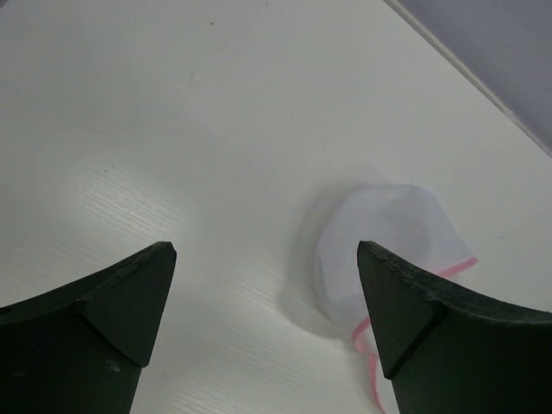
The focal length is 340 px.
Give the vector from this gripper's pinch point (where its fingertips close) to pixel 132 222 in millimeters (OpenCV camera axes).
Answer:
(-132, -7, 167)

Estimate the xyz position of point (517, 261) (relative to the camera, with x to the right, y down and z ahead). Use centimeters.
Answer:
(36.4, 7.6, 50.8)

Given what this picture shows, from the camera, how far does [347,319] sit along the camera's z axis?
38.6 cm

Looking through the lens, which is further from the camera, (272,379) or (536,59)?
(536,59)

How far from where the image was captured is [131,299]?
10.9 centimetres

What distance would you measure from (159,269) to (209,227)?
0.210m

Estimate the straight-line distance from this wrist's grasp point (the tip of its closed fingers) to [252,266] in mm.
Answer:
209

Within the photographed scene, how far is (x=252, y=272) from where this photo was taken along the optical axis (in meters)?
0.352

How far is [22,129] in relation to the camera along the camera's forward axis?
0.963 ft

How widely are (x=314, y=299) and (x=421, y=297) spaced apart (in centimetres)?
29.7

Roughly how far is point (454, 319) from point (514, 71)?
594 mm

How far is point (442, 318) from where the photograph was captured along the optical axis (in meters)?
0.076

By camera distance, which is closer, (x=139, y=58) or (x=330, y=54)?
(x=139, y=58)

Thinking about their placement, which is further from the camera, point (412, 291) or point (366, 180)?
point (366, 180)

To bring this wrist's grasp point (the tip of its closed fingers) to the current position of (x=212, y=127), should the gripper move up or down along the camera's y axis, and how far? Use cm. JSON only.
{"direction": "up", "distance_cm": 10.6}

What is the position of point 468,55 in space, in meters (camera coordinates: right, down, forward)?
(0.297, -0.244, 0.521)

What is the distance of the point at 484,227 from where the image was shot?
1.609ft

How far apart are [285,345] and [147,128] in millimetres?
263

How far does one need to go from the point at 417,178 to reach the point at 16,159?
448mm

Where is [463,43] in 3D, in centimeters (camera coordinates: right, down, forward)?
(28.3, -25.7, 51.0)

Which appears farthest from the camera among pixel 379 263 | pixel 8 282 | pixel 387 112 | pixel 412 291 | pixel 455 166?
pixel 455 166

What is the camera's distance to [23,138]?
29.3cm

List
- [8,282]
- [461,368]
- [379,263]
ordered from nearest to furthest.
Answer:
[461,368]
[379,263]
[8,282]

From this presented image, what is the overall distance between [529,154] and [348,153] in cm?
35.7

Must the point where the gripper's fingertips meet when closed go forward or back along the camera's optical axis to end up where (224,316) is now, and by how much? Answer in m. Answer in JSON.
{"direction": "forward", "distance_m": 0.186}

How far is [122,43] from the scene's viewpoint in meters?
0.335

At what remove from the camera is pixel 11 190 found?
0.285m
